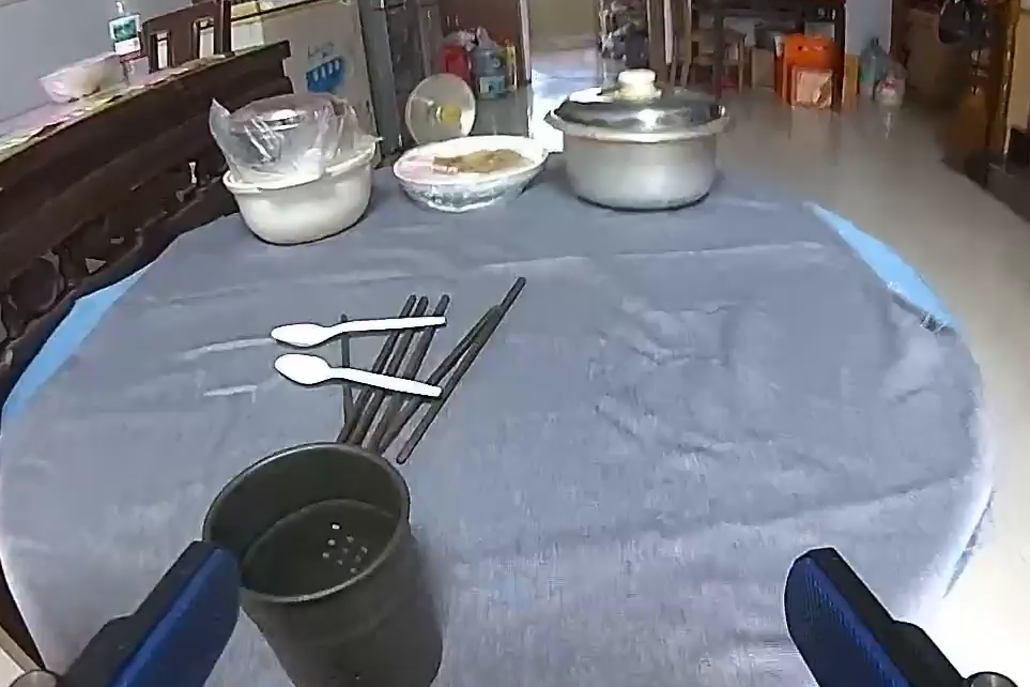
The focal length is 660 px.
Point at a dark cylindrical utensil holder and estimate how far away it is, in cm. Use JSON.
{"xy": [314, 525], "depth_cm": 26.2}
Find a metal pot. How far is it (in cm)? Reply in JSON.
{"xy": [635, 143], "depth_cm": 65.7}
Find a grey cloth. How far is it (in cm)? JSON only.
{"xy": [701, 395], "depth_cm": 43.1}
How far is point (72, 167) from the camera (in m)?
0.59
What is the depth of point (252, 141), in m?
0.65
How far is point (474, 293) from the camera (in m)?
0.58
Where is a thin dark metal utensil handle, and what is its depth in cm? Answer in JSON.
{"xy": [487, 327], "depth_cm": 52.3}
